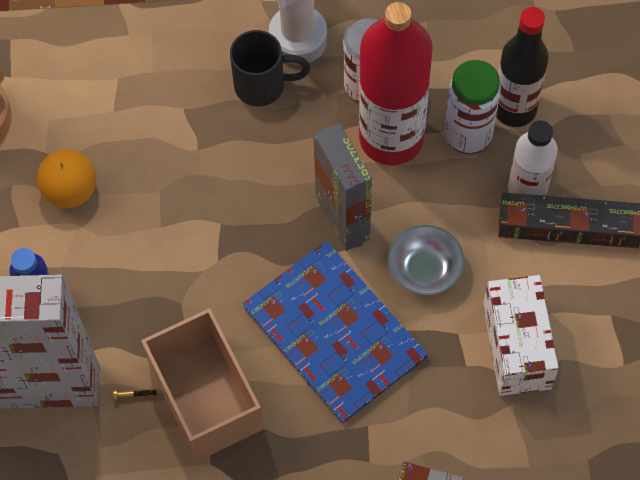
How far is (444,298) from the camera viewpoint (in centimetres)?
209.7

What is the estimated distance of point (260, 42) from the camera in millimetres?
2189

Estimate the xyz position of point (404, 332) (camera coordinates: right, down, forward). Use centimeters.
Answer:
(10.7, 11.7, 206.6)

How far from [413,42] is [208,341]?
0.464m

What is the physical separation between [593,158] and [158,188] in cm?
58.2

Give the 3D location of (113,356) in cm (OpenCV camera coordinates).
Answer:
(-26.3, 14.8, 207.2)

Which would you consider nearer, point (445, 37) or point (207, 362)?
point (207, 362)

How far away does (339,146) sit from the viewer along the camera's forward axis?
78.09 inches

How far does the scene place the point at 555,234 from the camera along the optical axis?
210.6 cm

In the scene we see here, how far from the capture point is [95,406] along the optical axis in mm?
2045

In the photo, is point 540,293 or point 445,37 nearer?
point 540,293

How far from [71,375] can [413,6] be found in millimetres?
731

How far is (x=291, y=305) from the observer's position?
6.834ft

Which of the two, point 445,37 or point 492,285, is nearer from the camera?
point 492,285

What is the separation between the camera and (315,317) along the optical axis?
6.810 ft

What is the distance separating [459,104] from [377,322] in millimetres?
296

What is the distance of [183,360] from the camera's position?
2.065 metres
